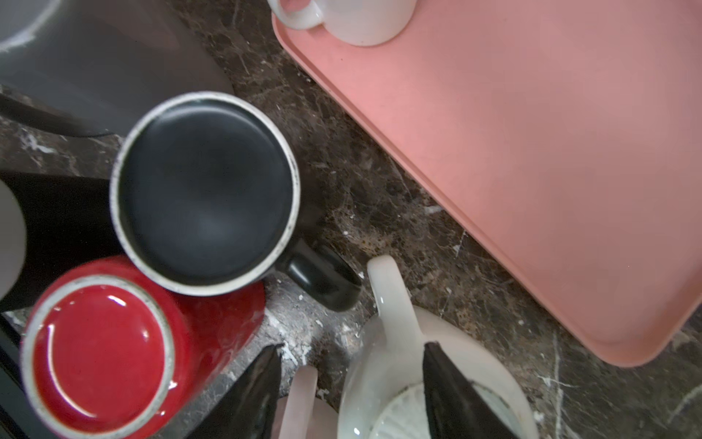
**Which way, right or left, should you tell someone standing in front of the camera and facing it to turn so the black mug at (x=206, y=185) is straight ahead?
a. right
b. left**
a

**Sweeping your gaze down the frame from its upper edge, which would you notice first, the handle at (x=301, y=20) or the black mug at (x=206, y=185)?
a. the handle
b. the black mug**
a

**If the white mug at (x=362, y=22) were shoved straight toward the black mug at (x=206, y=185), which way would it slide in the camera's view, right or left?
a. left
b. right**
a

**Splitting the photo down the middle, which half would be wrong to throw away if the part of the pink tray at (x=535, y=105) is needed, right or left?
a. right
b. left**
a

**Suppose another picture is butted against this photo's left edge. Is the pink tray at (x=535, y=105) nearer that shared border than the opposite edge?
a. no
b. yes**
a

